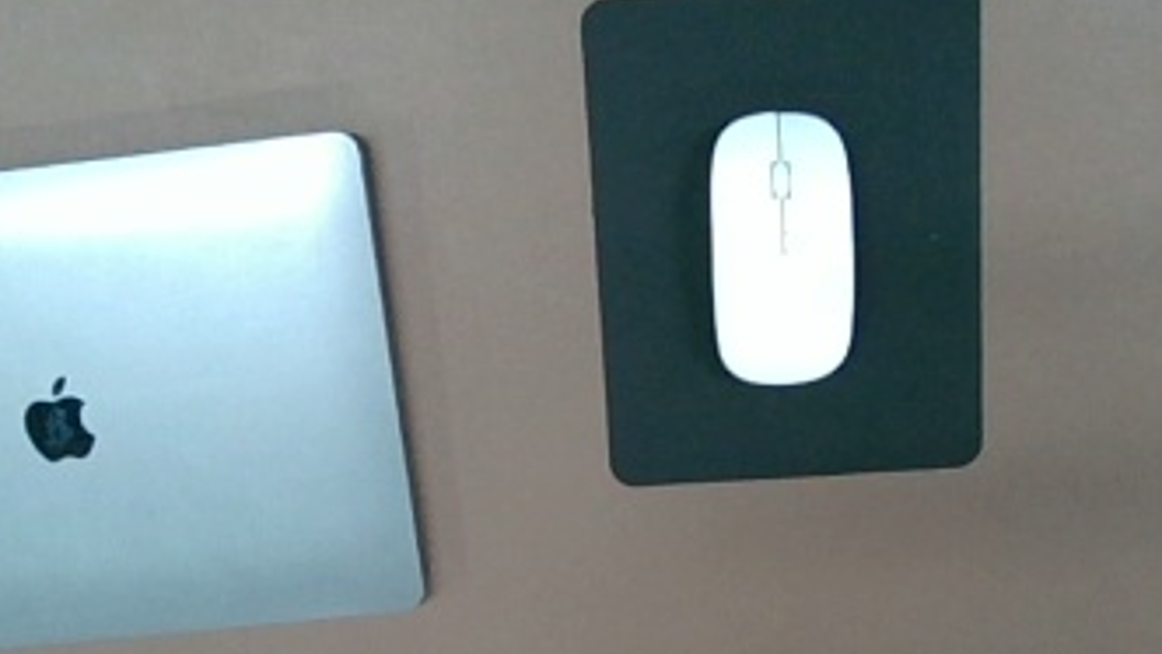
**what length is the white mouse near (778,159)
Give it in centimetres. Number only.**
11.1

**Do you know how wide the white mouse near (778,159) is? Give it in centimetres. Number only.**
5.8

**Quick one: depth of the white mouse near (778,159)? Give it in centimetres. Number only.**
55.1

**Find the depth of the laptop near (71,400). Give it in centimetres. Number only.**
59.8

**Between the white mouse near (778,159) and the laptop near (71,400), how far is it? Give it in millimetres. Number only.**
324

